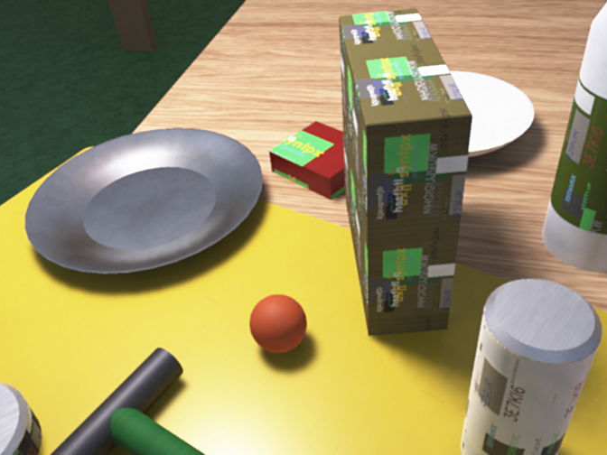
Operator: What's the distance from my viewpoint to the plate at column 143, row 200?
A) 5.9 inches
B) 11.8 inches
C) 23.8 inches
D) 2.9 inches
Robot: C
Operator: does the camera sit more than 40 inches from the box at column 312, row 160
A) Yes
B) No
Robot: B
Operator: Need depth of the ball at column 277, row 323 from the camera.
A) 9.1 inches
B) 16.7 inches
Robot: B
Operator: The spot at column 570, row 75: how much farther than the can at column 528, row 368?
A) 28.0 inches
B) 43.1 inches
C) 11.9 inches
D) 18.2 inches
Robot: D
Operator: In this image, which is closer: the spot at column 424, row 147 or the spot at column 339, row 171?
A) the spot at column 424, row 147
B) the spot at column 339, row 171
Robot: A
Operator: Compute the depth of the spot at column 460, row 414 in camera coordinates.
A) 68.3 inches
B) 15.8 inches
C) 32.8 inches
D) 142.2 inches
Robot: B
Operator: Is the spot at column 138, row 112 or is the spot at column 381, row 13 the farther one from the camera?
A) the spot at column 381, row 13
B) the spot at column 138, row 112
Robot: B
